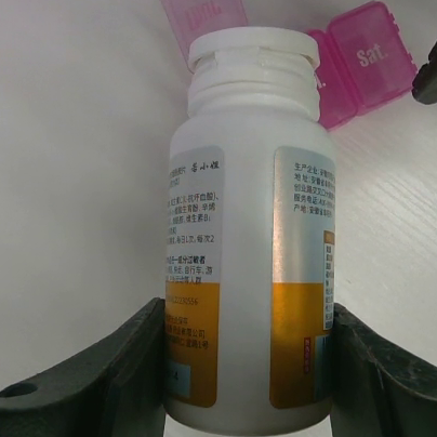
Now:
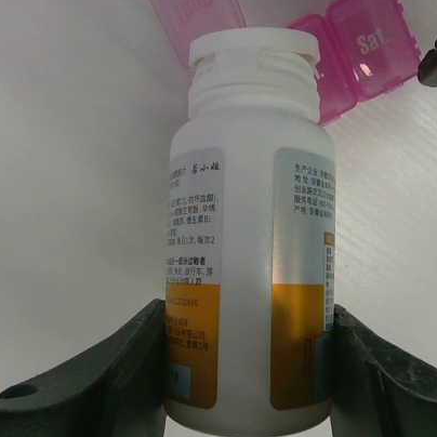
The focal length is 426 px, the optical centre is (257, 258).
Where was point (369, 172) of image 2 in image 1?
[369, 187]
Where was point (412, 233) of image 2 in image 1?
[415, 249]
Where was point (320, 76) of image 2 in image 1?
[322, 85]
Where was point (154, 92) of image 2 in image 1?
[158, 104]
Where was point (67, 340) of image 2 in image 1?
[49, 357]
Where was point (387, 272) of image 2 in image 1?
[391, 289]
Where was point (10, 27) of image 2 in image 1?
[23, 40]
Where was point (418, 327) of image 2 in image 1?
[425, 350]
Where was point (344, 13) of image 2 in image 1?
[343, 30]
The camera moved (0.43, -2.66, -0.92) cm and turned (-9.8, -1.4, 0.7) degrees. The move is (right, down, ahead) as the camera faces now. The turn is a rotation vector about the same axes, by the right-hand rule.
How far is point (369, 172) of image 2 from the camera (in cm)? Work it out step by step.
Match in image 1: (369, 187)
Lens distortion: small
Corrected for the turn = (369, 187) rotated by (9.8, 1.4, -0.7) degrees = (384, 107)
Parallax in y = 107 - 172 = -65 px
Pixels from centre = 107 - 258 = -151 px
Depth = (focal length * move down - pixels from centre * move ahead) / parallax = (426 * (-2.66) - (-151) * (-0.92)) / (-65) = (-1133.16 - 138.92) / (-65) = -1272.08 / (-65) = 19.6 cm
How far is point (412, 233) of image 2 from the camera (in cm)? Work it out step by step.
Match in image 1: (415, 249)
Lens distortion: small
Corrected for the turn = (415, 249) rotated by (9.8, 1.4, -0.7) degrees = (430, 173)
Parallax in y = 173 - 233 = -60 px
Pixels from centre = 173 - 258 = -85 px
Depth = (focal length * move down - pixels from centre * move ahead) / parallax = (426 * (-2.66) - (-85) * (-0.92)) / (-60) = (-1133.16 - 78.2) / (-60) = -1211.36 / (-60) = 20.2 cm
